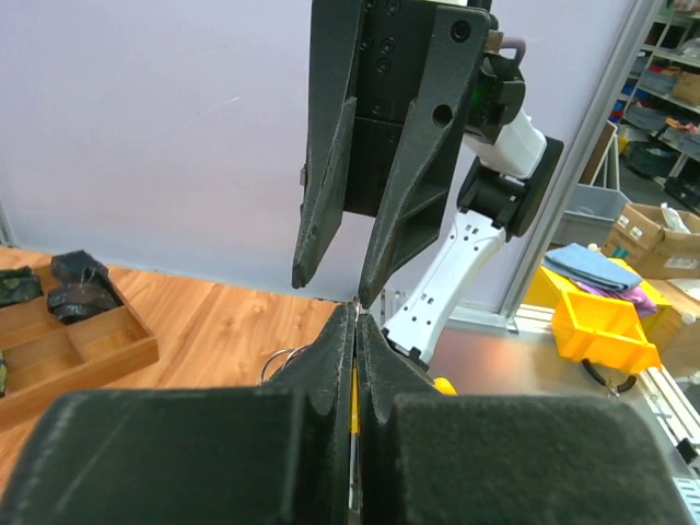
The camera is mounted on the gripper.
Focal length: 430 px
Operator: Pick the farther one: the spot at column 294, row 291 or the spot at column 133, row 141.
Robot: The spot at column 294, row 291.
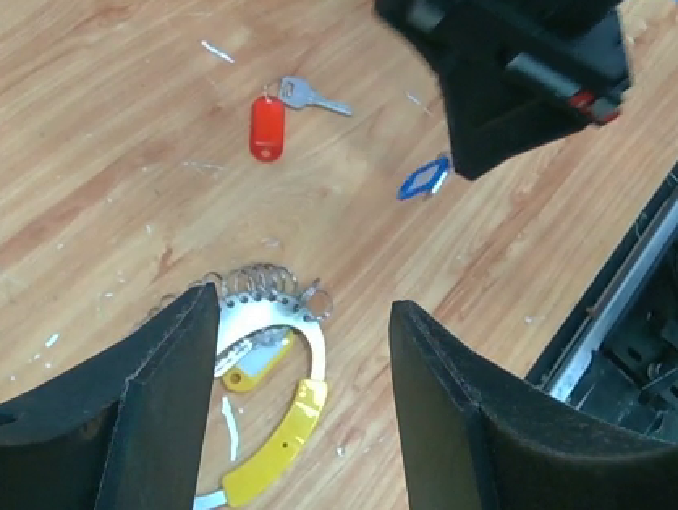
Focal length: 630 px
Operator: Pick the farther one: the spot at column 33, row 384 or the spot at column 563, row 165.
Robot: The spot at column 563, row 165.
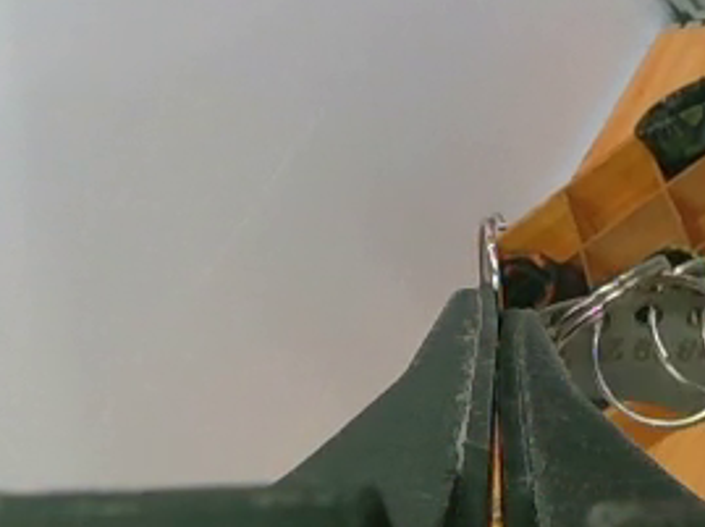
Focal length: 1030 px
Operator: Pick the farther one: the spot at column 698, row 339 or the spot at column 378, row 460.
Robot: The spot at column 698, row 339.
